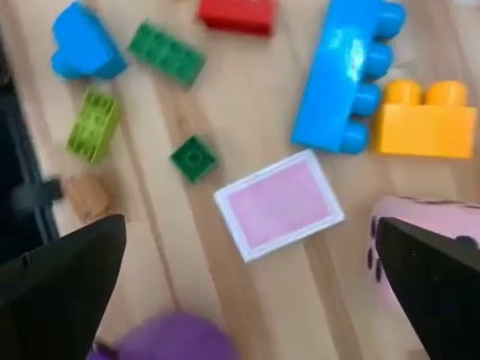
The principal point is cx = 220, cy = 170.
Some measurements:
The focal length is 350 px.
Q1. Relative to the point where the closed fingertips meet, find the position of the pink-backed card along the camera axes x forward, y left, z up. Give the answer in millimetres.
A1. [181, -38, -10]

